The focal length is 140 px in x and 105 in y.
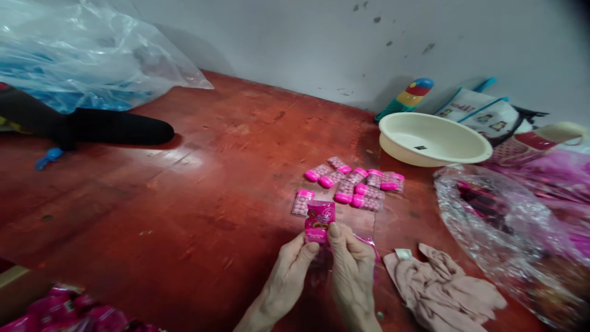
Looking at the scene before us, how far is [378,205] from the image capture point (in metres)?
0.34

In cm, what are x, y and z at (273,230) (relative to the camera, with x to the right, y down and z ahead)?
(-4.9, 16.8, 28.1)

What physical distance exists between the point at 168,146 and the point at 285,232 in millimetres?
426

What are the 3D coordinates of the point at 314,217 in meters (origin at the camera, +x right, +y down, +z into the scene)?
(0.023, 0.097, 0.201)

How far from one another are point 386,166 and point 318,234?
14.92 inches

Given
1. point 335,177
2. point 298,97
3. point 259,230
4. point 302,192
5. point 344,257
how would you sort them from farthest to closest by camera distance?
point 298,97 > point 335,177 > point 302,192 > point 259,230 > point 344,257

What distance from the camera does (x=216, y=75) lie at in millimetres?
738

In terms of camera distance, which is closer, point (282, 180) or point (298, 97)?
point (282, 180)

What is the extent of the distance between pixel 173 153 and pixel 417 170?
0.71 meters

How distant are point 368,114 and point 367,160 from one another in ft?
1.26

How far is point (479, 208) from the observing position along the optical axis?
0.34m

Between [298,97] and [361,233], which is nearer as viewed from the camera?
[361,233]

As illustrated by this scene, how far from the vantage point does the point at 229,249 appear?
25.1cm

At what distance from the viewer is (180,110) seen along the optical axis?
1.624 ft

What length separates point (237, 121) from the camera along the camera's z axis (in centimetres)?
49.3

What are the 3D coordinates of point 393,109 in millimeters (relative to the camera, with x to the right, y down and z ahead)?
(357, -279, 544)

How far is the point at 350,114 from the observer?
0.64 meters

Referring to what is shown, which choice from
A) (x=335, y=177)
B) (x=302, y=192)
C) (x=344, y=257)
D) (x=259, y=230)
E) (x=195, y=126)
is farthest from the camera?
(x=195, y=126)

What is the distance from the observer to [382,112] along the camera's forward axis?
1.975ft

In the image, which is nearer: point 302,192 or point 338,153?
point 302,192

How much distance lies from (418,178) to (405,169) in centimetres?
4.5

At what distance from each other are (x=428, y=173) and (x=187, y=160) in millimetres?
700

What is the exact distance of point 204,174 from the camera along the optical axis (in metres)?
0.34
